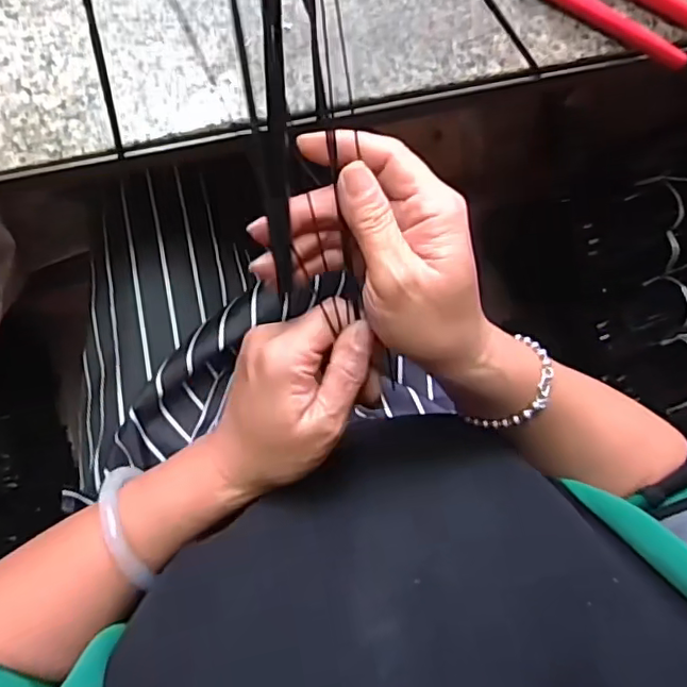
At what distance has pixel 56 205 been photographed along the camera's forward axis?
0.833m

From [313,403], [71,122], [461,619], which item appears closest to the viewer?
[461,619]

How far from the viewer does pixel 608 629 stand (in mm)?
247

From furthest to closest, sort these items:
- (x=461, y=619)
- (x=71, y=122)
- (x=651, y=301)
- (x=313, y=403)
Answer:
(x=651, y=301)
(x=71, y=122)
(x=313, y=403)
(x=461, y=619)

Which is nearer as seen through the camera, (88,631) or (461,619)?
(461,619)

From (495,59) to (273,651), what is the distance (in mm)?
346

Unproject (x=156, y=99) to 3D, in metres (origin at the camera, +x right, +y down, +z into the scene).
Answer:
(-0.110, -0.145, 0.342)

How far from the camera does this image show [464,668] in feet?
0.806

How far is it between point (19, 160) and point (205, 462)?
0.664 ft

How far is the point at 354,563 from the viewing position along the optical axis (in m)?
0.285

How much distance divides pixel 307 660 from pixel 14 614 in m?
0.164

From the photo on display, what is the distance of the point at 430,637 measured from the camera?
10.08 inches

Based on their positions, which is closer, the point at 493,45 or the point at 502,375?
the point at 502,375

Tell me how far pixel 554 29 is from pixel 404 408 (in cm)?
29.1

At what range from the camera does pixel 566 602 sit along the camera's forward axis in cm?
25.6

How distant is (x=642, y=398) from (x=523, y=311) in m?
0.245

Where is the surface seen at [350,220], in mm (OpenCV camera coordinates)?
(3, -56, 270)

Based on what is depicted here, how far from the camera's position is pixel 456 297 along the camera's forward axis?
27.0 cm

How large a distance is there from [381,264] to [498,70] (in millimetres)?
191

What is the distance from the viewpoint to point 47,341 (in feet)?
2.856

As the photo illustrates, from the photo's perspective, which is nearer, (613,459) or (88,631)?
(88,631)

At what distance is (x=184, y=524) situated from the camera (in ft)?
1.035

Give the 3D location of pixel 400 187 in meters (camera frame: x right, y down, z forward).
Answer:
(0.026, -0.071, 0.269)
